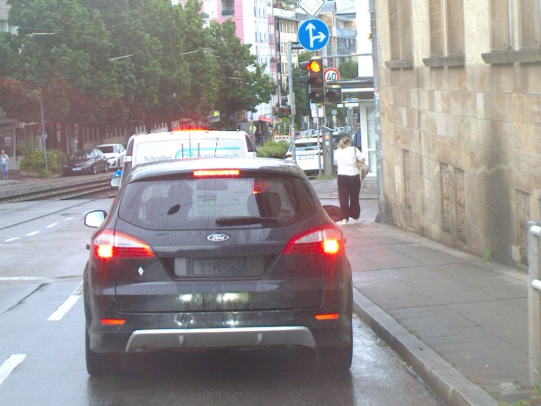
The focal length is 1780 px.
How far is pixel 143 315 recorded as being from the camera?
11182 mm

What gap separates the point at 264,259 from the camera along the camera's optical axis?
11.1 meters

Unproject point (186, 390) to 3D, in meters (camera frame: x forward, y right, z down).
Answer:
(11.28, -0.53, 1.18)

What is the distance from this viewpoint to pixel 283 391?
11.2m

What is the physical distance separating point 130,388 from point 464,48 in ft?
42.4

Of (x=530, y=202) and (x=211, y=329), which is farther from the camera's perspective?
(x=530, y=202)

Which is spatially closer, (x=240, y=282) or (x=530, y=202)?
(x=240, y=282)

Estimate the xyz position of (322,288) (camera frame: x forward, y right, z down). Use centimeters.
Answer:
(1119, 33, 53)

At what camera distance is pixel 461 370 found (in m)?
11.1

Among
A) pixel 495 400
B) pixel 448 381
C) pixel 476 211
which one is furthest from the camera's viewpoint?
pixel 476 211

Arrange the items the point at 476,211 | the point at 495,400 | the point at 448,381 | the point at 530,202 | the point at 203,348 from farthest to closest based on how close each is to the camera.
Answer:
the point at 476,211
the point at 530,202
the point at 203,348
the point at 448,381
the point at 495,400

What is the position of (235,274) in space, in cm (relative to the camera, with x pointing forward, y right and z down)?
(1112, -22, 45)

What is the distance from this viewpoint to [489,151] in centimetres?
2156

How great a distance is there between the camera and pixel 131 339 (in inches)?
440

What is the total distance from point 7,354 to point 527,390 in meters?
4.86

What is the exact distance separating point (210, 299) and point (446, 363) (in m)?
1.62

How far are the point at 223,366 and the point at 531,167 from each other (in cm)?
808

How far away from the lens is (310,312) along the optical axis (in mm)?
11209

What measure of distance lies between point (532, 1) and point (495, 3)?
2.29 meters

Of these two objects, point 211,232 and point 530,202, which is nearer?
point 211,232

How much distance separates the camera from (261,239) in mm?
11109

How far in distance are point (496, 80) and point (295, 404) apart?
407 inches

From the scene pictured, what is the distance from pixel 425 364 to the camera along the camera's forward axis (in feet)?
39.8
